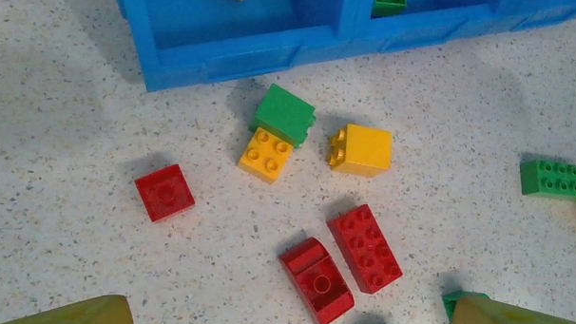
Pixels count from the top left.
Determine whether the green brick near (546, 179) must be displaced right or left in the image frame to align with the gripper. left
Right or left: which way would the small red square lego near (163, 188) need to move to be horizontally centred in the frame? right
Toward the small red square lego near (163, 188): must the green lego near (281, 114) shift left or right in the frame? left
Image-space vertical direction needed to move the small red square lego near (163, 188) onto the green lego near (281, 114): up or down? up
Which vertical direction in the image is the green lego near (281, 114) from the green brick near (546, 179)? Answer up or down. up
